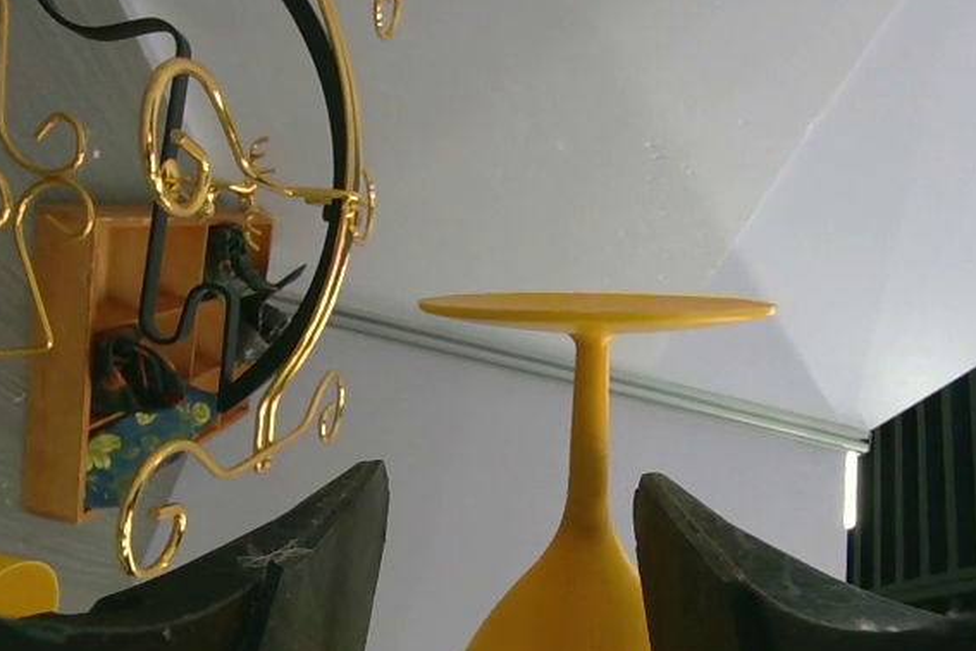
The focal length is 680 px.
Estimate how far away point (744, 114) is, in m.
0.561
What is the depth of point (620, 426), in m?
1.011
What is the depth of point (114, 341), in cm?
53.2
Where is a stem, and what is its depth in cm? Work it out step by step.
Pixel: (589, 474)
Edges: (586, 334), (586, 534)
Size in pixels = 534 - 334 = 200 px
Physical size ≈ 4.5 cm
Distance from the camera = focal length × physical size / size in pixels = 680 × 4.5 / 200 = 15.3 cm
